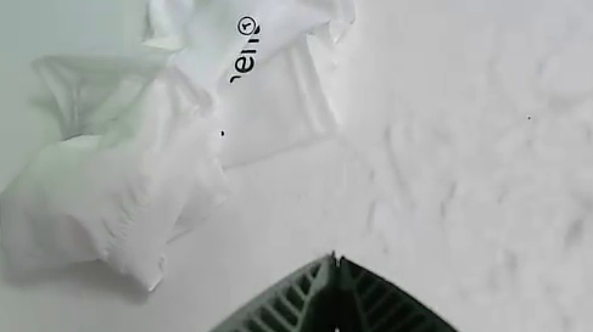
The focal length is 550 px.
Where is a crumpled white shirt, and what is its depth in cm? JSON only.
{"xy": [186, 133], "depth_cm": 31.8}
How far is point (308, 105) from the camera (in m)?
0.33
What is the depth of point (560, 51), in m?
0.33
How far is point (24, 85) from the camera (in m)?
0.38
